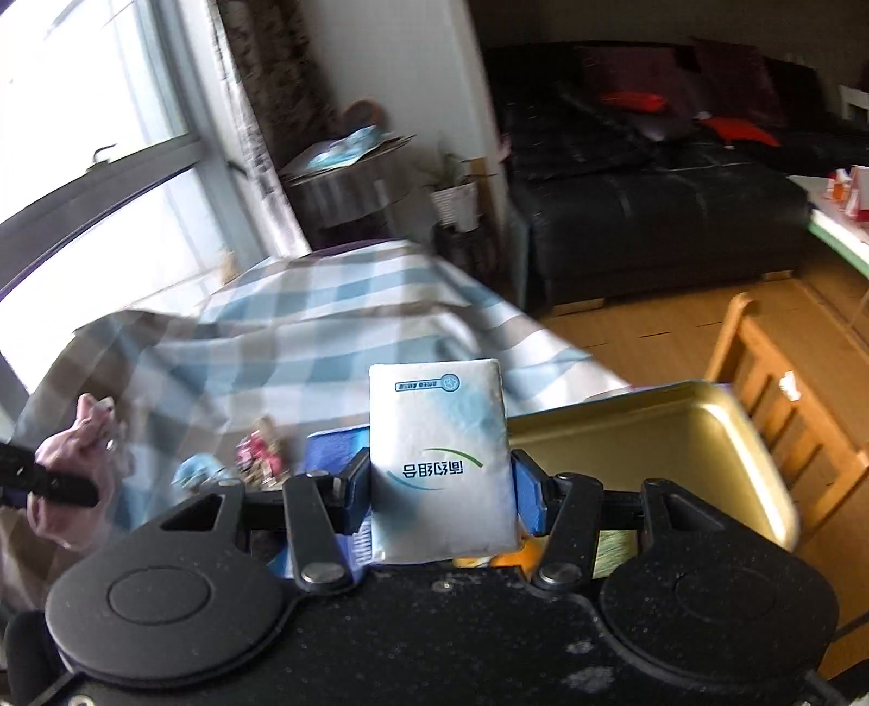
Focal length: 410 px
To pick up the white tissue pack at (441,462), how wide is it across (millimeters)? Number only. 43
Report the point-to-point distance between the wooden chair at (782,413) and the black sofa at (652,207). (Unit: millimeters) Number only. 796
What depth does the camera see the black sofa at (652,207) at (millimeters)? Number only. 894
